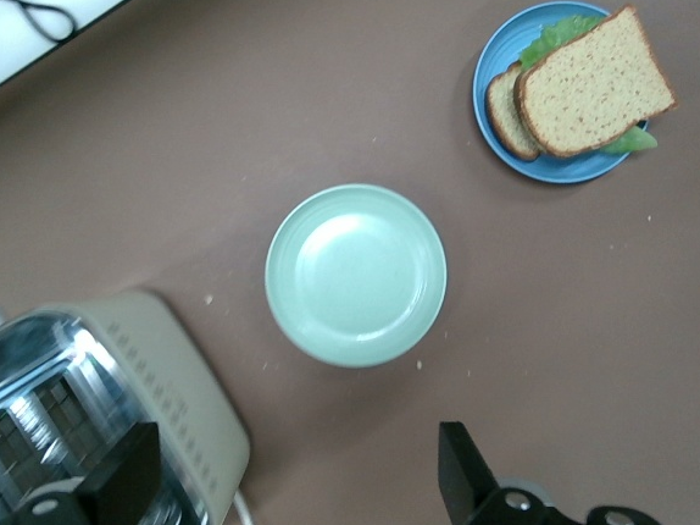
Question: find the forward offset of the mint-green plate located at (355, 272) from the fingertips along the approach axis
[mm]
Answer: around 373 mm

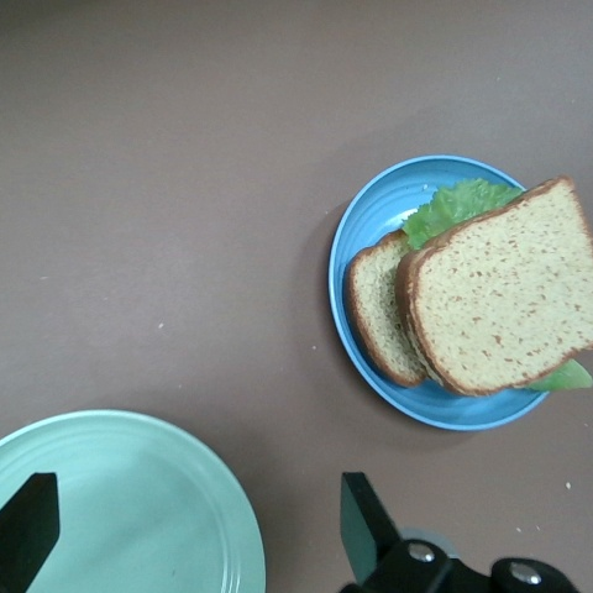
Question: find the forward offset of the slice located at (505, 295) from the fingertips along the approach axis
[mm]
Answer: around 145 mm

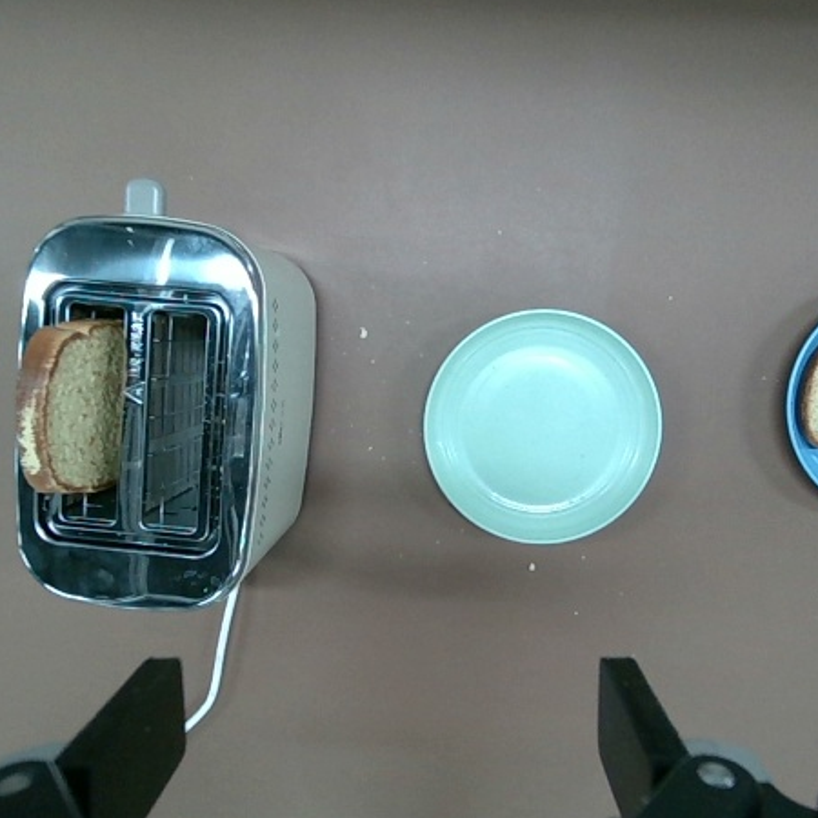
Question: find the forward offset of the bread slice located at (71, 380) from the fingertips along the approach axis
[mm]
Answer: around 252 mm

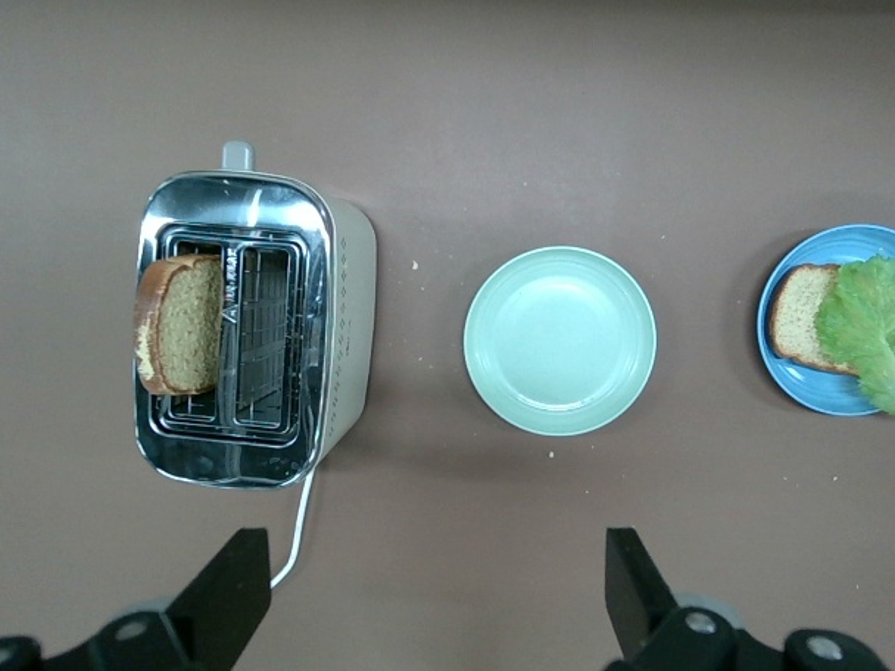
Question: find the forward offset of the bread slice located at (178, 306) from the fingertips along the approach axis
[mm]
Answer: around 252 mm

